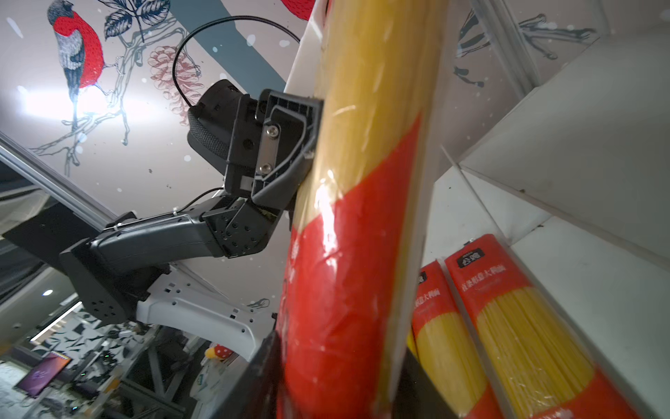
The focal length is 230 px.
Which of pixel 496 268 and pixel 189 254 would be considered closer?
pixel 189 254

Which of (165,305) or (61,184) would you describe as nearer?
(165,305)

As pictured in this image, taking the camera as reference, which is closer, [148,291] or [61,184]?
[148,291]

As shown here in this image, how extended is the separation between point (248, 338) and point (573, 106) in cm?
48.8

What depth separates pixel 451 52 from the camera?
0.06m

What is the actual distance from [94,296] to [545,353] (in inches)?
20.59

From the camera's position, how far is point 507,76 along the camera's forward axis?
625mm

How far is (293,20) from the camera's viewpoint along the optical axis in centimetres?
54.5

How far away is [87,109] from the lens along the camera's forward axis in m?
0.55

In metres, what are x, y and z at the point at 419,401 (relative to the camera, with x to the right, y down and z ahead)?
(0.022, 0.047, 0.061)

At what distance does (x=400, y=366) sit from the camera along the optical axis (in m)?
0.06

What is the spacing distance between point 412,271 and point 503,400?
0.30 meters

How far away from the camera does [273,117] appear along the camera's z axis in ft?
0.45

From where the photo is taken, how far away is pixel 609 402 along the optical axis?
0.19 m

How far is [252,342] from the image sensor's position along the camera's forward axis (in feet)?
1.21

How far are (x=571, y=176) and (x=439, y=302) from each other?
0.23 meters

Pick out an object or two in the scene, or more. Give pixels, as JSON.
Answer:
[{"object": "packet", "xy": [362, 254]}]

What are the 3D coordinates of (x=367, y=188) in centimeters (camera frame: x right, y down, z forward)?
(0.8, -0.4, 5.7)
